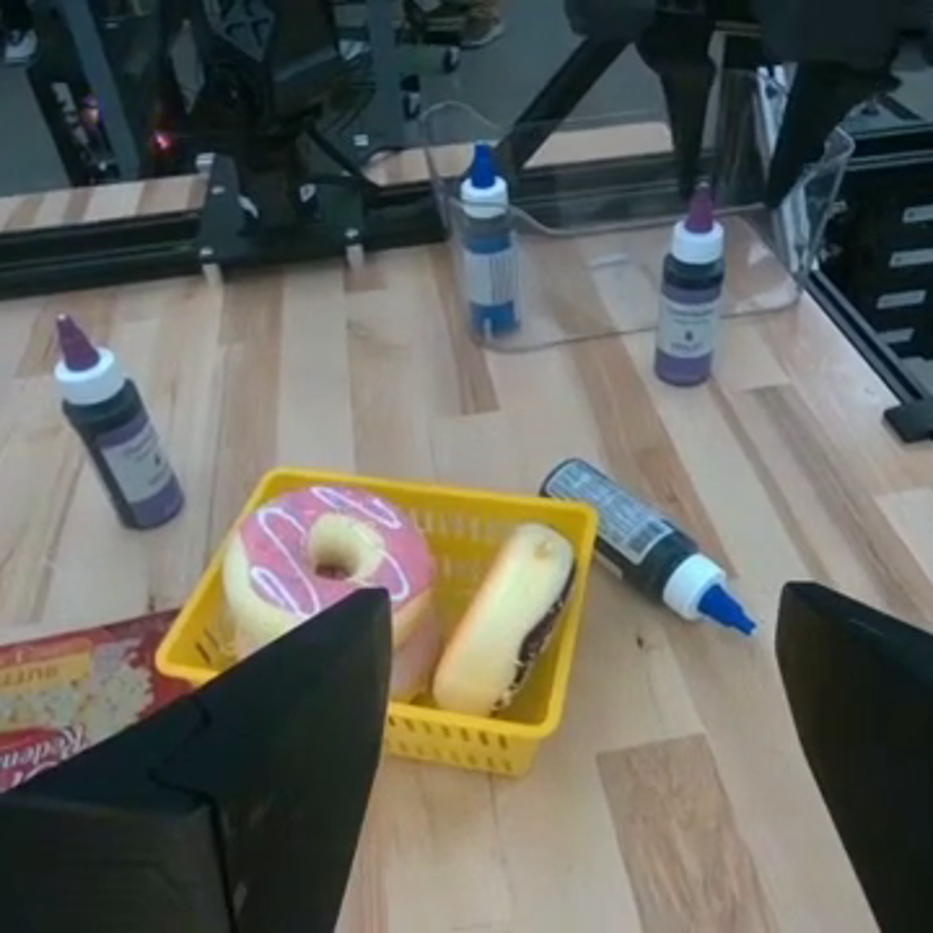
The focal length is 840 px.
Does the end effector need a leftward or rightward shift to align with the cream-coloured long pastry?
left
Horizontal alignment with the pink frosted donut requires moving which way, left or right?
left
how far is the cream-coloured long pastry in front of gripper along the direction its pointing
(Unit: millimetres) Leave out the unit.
167
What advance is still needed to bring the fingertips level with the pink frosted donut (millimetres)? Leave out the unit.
215
